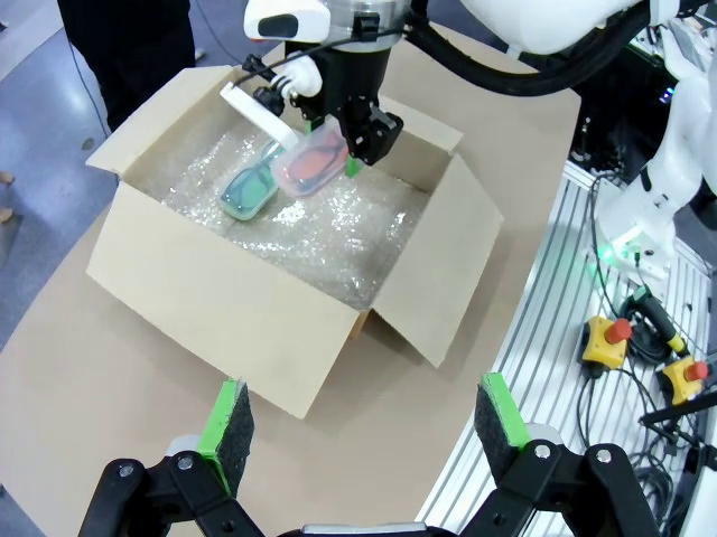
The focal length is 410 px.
What's the depth of the point at <67, 59> in this frame? In centimetres, please. Number only. 196.8
How do the point at <458, 170> and the point at <653, 341> compare, which is closer to the camera? point at <458, 170>
Need depth of the point at <170, 222> from the camera. In centimetres, please. Number only. 42.5
does the point at <163, 383> exceed 94 centimeters in distance from the camera
True or false? false
distance the point at <458, 170> and the point at <242, 143>
In centimetres, please. Number only. 32.9
